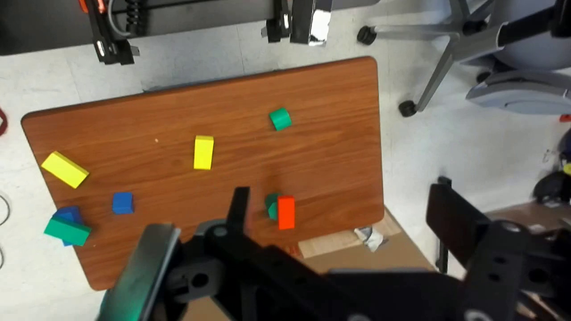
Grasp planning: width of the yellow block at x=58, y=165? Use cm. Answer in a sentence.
The yellow block at x=58, y=165 measures 3.6 cm across.
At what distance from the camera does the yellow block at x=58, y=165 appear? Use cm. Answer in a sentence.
Measured from the camera, the yellow block at x=58, y=165 is 52.4 cm away.
